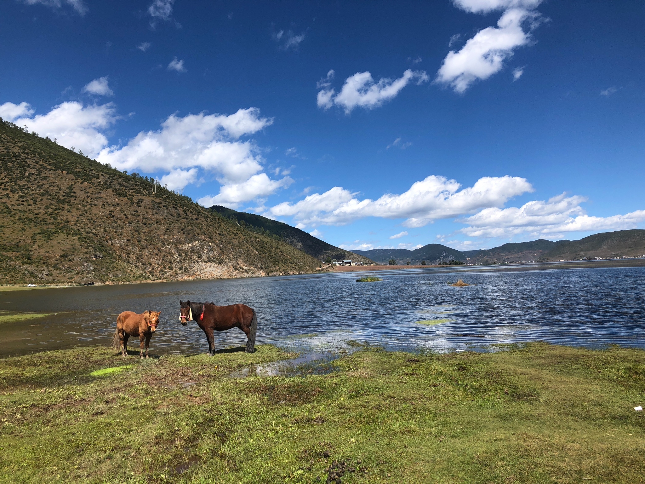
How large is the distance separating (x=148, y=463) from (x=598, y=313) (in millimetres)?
32546

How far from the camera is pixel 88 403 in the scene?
10047 mm

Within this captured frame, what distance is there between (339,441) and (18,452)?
666 cm

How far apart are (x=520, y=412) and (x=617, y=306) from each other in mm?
29803

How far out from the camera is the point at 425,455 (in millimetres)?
6551

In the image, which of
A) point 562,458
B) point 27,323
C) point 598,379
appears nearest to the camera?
point 562,458

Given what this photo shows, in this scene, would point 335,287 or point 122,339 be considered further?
point 335,287

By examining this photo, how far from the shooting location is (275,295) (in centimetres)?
5547

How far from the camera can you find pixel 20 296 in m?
51.4

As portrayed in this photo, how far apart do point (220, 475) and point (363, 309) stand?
30.4 metres

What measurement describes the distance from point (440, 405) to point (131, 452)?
25.3ft

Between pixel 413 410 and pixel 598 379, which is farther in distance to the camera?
pixel 598 379

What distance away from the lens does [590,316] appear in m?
25.4

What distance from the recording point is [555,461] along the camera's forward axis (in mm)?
5949

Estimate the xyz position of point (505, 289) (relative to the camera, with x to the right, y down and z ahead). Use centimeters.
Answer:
(2931, 761, 5356)

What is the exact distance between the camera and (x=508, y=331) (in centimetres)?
2181

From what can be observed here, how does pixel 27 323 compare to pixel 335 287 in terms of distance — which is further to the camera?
pixel 335 287

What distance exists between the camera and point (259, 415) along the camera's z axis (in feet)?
29.8

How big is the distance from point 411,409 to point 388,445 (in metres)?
2.22

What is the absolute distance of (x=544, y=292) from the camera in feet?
152

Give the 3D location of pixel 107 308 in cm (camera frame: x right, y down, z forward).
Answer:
(-2429, 753, 3769)

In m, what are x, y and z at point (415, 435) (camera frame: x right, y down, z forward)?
(2.08, 4.33, 7.45)

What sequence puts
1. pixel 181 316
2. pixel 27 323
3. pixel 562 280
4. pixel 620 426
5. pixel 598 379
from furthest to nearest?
pixel 562 280 → pixel 27 323 → pixel 181 316 → pixel 598 379 → pixel 620 426
